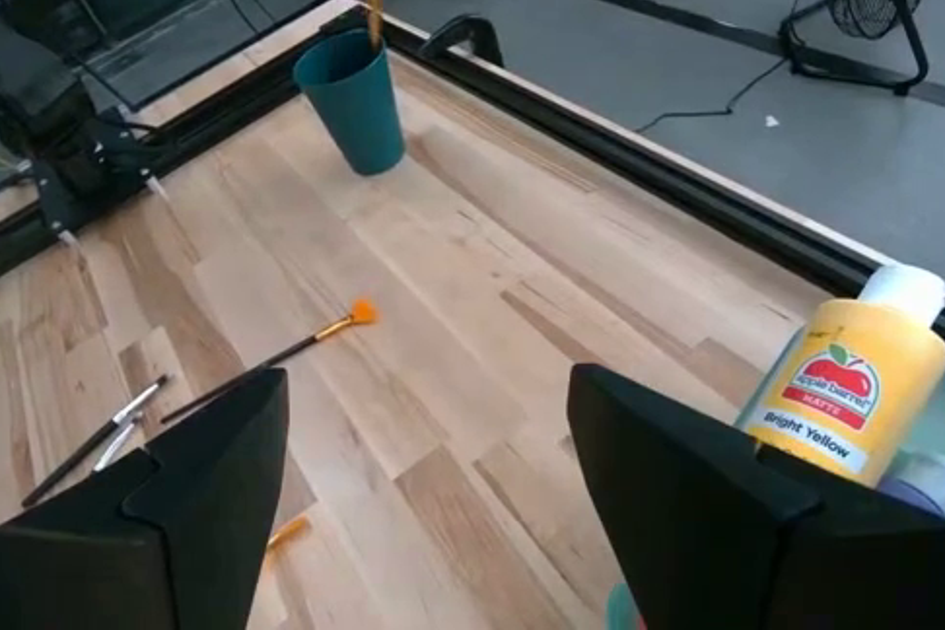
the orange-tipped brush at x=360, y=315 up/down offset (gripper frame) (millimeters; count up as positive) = -137
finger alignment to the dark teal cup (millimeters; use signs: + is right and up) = (-37, 8)
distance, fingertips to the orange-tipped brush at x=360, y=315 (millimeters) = 366
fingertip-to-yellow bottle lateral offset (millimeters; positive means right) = 178
